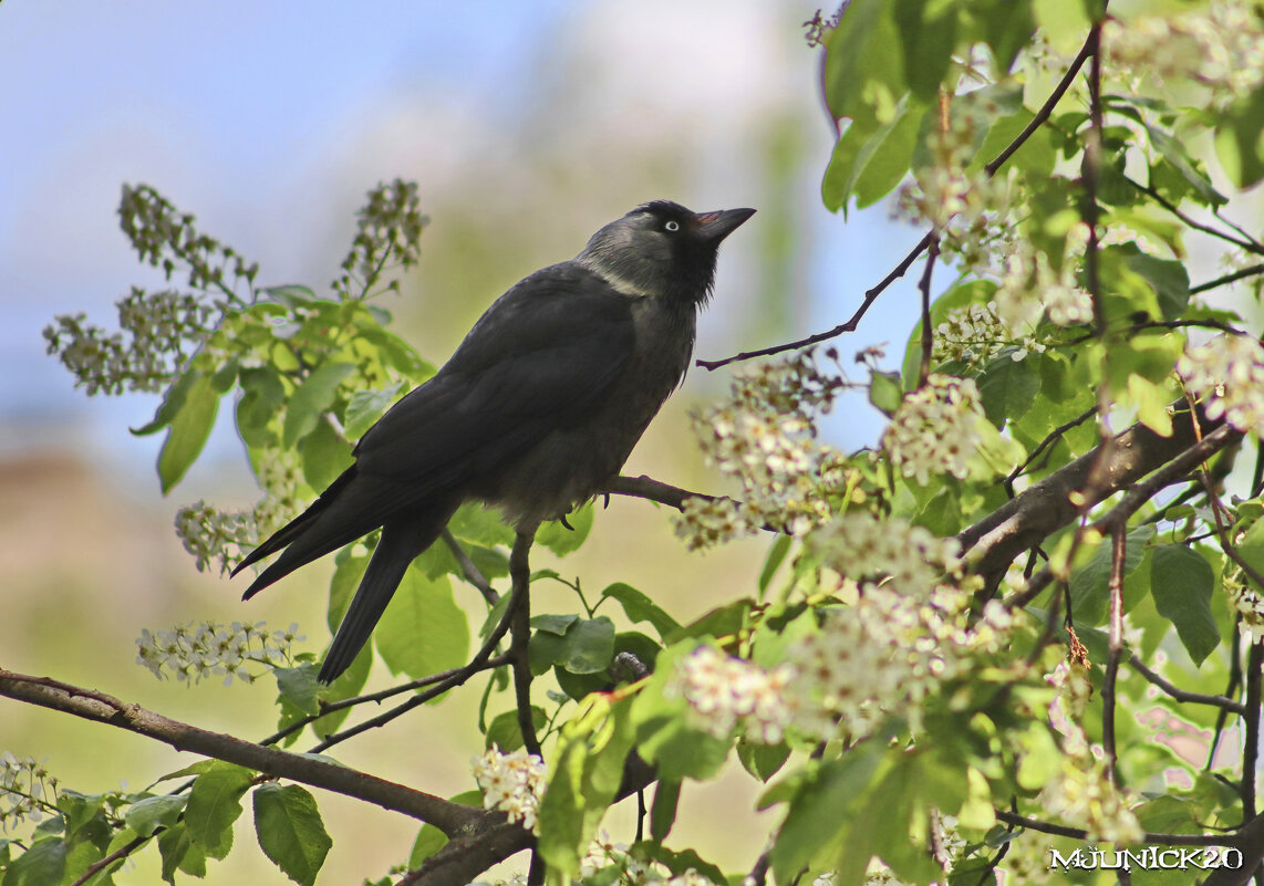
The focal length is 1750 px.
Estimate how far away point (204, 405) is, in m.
1.073
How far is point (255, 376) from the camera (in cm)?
105.9
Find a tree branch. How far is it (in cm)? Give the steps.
Location: (1070, 479)
Edges: (967, 555), (1218, 421)
Size in the image = √((1218 − 967)² + (555 − 421)²) = 285 px
Actual size ≈ 13.1 cm
Depth = focal length × actual size / size in the image = 1750 × 13.1 / 285 = 80.4 cm
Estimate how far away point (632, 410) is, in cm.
117.2
